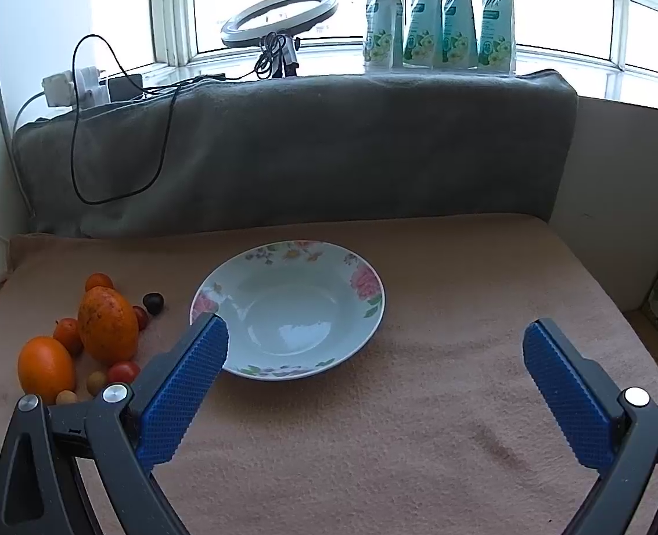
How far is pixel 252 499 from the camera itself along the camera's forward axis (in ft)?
0.675

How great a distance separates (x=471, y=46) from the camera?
1.496 ft

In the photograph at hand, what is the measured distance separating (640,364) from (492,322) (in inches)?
6.28

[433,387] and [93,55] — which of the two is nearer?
[433,387]

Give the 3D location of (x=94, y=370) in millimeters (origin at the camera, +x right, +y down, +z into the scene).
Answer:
(-241, 113, 298)

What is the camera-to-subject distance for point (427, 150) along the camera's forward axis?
0.385 meters

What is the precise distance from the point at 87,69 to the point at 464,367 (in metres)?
0.599

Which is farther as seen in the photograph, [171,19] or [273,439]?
[171,19]

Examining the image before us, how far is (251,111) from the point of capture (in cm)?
35.7

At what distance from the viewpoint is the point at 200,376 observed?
0.316 ft

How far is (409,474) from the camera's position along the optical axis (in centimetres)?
21.2

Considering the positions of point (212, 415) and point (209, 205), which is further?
point (209, 205)

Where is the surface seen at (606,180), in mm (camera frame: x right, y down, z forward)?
(405, -116, 399)

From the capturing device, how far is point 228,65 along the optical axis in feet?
3.138

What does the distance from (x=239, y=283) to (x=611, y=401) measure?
34.9 cm

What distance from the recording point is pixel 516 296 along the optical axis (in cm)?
33.3

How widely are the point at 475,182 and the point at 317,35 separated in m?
0.890
